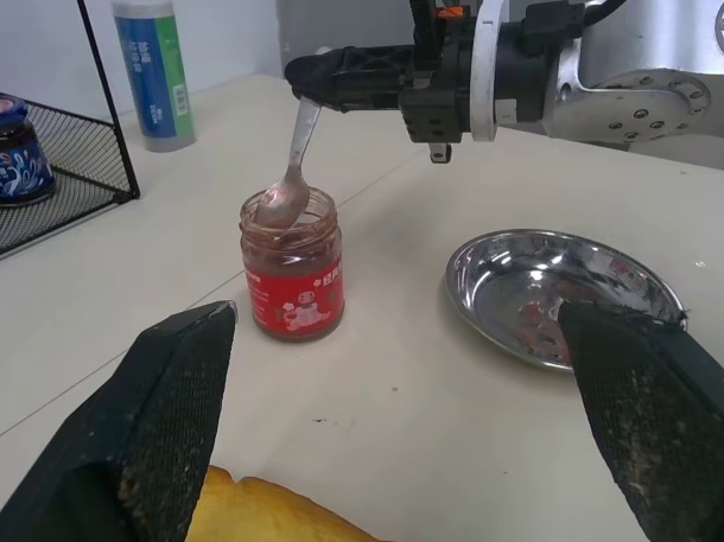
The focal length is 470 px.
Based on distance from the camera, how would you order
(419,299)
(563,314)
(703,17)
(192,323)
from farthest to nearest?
(419,299) → (703,17) → (563,314) → (192,323)

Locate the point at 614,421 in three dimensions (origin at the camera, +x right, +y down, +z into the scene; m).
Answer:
(0.044, 0.026, 0.081)

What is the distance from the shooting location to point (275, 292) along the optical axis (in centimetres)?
25.5

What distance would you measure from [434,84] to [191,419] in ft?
0.641

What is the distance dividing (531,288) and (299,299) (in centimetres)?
16.0

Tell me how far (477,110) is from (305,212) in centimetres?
10.2

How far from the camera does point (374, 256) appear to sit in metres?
0.356

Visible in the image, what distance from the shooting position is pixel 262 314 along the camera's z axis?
270 millimetres

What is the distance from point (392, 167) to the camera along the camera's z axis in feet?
1.605

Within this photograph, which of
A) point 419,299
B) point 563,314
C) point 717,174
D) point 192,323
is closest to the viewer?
point 192,323

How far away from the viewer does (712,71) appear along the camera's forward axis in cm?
18.0

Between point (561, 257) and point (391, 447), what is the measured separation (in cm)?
18.9

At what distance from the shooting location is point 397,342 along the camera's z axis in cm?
28.3

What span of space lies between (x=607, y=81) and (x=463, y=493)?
0.611ft

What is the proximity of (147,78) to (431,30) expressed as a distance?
370 mm

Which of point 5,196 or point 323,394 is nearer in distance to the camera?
point 323,394

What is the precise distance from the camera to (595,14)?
0.195 meters

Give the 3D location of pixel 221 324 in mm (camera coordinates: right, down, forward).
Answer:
(-28, 11, 92)

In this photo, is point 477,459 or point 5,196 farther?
point 5,196

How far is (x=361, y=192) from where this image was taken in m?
0.443

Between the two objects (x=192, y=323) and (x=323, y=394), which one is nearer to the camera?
(x=192, y=323)

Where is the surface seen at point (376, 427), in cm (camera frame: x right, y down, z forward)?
(0.7, 7.8, 23.3)

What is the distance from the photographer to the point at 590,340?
0.088 metres
